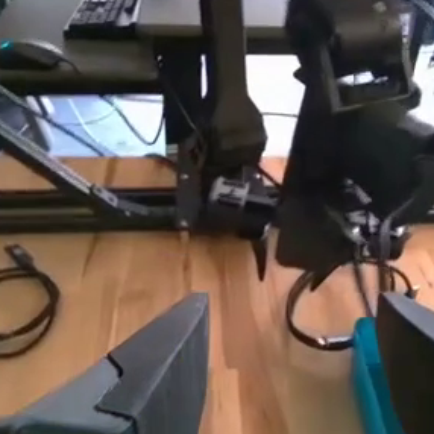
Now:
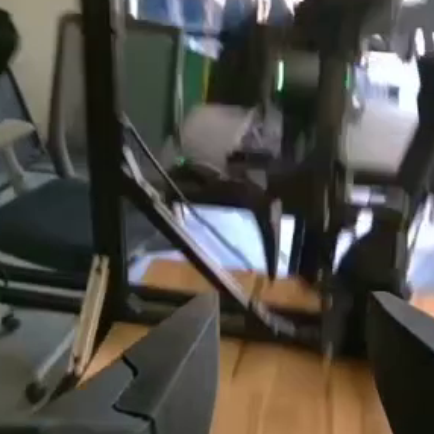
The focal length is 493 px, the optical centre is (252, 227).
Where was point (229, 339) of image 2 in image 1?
[81, 234]
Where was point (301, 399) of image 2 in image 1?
[158, 278]
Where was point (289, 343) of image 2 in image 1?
[144, 227]
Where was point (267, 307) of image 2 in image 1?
[115, 192]
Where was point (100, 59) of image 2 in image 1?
out of view
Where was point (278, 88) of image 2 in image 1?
moved
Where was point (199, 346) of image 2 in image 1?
on the gripper
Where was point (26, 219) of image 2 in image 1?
out of view
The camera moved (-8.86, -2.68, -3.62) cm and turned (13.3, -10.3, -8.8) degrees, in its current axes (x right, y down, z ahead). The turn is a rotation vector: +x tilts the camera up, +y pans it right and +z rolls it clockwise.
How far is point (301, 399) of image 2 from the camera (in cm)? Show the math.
Same point in image 1: (158, 278)
Lens distortion: small
Without the rotation = (158, 278) rotated by (-13.3, 10.3, 8.8) degrees = (230, 387)
Parallax in x = 230 - 301 = -71 px
Pixels from centre = 230 - 252 = -22 px
Depth = (focal length × move right - pixels from centre × move ahead) / parallax = (493 × (-8.86) - (-22) × (-3.62)) / (-71) = (-4367.98 - 79.64) / (-71) = -4447.62 / (-71) = 62.6 cm
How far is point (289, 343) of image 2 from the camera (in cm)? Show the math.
Same point in image 1: (144, 227)
Lens distortion: small
Without the rotation = (144, 227) rotated by (-13.3, 10.3, 8.8) degrees = (225, 332)
Parallax in x = 225 - 289 = -64 px
Pixels from centre = 225 - 252 = -27 px
Depth = (focal length × move right - pixels from centre × move ahead) / parallax = (493 × (-8.86) - (-27) × (-3.62)) / (-64) = (-4367.98 - 97.74) / (-64) = -4465.72 / (-64) = 69.8 cm
